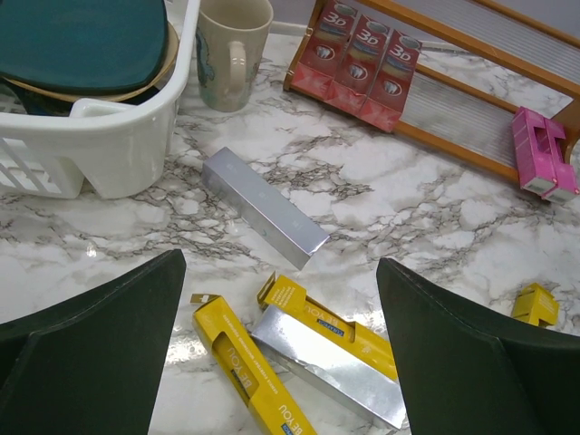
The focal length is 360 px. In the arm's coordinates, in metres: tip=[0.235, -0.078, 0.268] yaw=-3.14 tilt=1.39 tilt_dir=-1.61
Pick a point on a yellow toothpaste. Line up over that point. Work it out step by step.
Yellow toothpaste: pixel (281, 292)
Spot straight below the gripper: (231, 353)
Error right in the picture ≈ 0.046 m
Error up in the picture ≈ 0.062 m
Picture right, in the arm's axes = (cos(yaw), sin(yaw)) = (cos(-3.14), sin(-3.14)) = (-1.000, -0.002)
Picture up, in the arm's axes = (-sin(yaw), cos(yaw)) = (0.002, -1.000)
Move = error right × picture right + error up × picture up = 0.046 × (-1.000, -0.002) + 0.062 × (0.002, -1.000) = (-0.046, -0.062) m
Goal = tip + move = (0.235, -0.078) + (-0.046, -0.062) = (0.189, -0.140) m
Length of the move = √((-0.046)² + (-0.062)²) = 0.077 m
Lined up already (within 0.02 m)? 0.077 ≥ 0.02, so no
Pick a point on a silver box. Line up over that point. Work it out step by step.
Silver box: pixel (285, 227)
Spot straight below the gripper: (231, 353)
Error right in the picture ≈ 0.047 m
Error up in the picture ≈ 0.136 m
Picture right, in the arm's axes = (cos(yaw), sin(yaw)) = (cos(-3.14), sin(-3.14)) = (-1.000, -0.002)
Picture up, in the arm's axes = (-sin(yaw), cos(yaw)) = (0.002, -1.000)
Move = error right × picture right + error up × picture up = 0.047 × (-1.000, -0.002) + 0.136 × (0.002, -1.000) = (-0.047, -0.136) m
Goal = tip + move = (0.235, -0.078) + (-0.047, -0.136) = (0.188, -0.214) m
Length of the move = √((-0.047)² + (-0.136)²) = 0.144 m
Lined up already (within 0.02 m)? 0.144 ≥ 0.02, so no
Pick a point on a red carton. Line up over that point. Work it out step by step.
Red carton: pixel (381, 111)
Spot straight below the gripper: (231, 353)
Error right in the picture ≈ 0.185 m
Error up in the picture ≈ 0.335 m
Picture right, in the arm's axes = (cos(yaw), sin(yaw)) = (cos(-3.14), sin(-3.14)) = (-1.000, -0.002)
Picture up, in the arm's axes = (-sin(yaw), cos(yaw)) = (0.002, -1.000)
Move = error right × picture right + error up × picture up = 0.185 × (-1.000, -0.002) + 0.335 × (0.002, -1.000) = (-0.184, -0.335) m
Goal = tip + move = (0.235, -0.078) + (-0.184, -0.335) = (0.051, -0.413) m
Length of the move = √((-0.184)² + (-0.335)²) = 0.382 m
Lined up already (within 0.02 m)? 0.382 ≥ 0.02, so no
